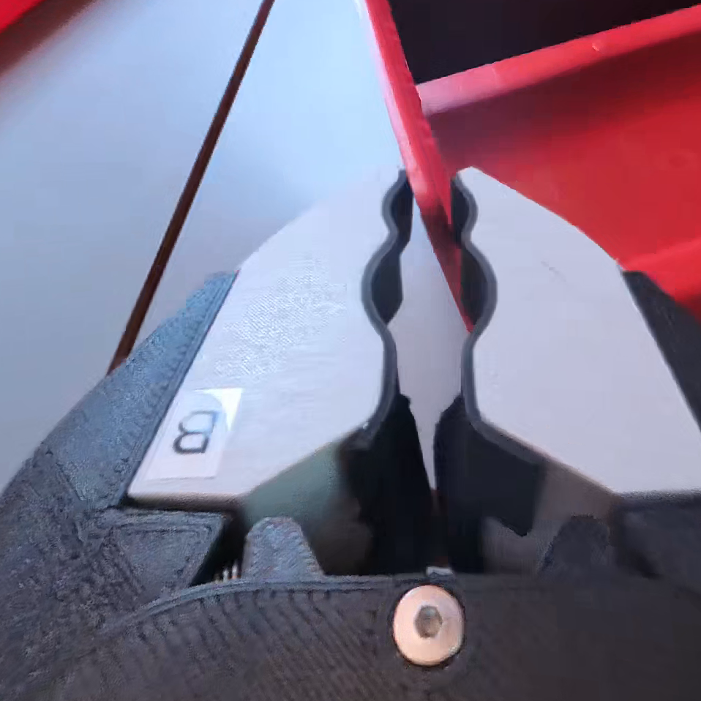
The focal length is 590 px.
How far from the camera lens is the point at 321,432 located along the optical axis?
7.5cm

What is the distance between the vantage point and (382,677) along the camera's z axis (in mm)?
53

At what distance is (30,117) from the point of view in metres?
0.317

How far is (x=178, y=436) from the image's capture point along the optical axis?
7.7 centimetres

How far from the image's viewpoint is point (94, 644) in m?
0.059

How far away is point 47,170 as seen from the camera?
0.296 metres

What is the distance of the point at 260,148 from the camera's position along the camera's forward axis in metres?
0.268

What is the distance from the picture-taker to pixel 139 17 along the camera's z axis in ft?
1.091

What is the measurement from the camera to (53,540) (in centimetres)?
7.0
